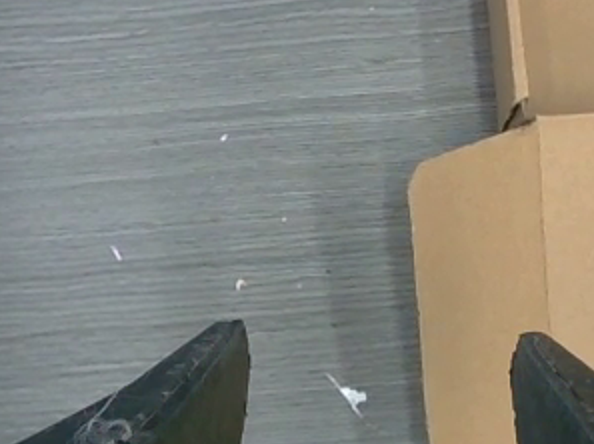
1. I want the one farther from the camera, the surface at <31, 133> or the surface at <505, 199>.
the surface at <31, 133>
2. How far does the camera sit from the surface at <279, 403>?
roughly 34cm
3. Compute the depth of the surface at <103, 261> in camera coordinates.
roughly 36cm
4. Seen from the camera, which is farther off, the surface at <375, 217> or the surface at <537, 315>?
the surface at <375, 217>
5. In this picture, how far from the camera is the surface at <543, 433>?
roughly 11cm
